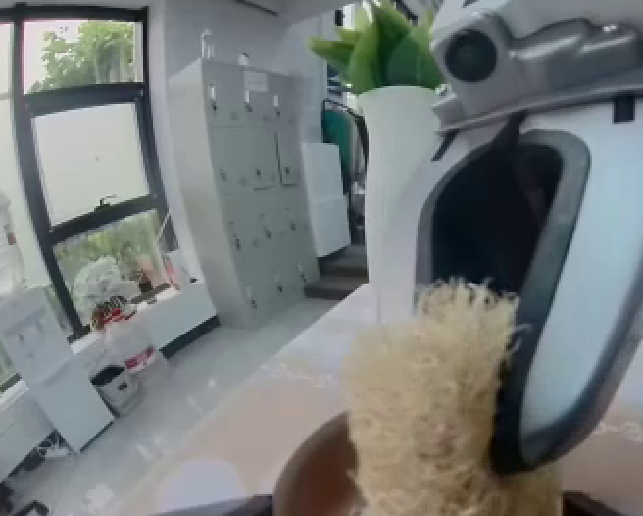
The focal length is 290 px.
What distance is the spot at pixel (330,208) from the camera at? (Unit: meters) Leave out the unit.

2.976

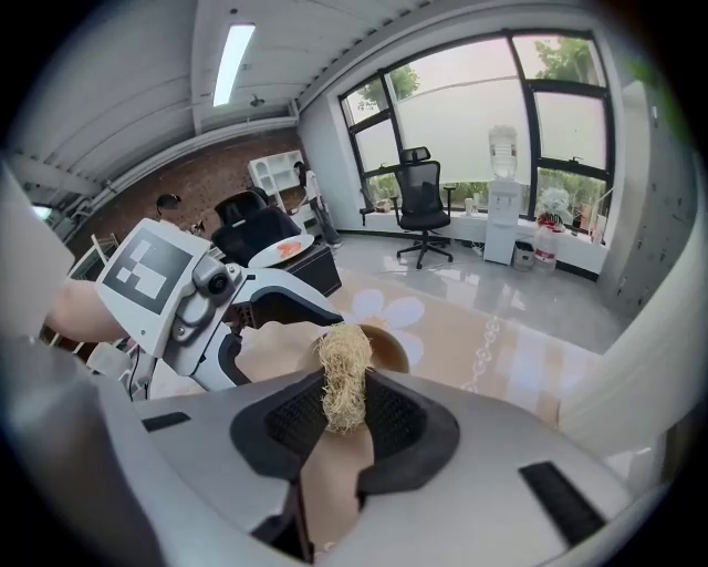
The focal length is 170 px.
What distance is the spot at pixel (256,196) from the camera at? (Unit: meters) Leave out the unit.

0.972

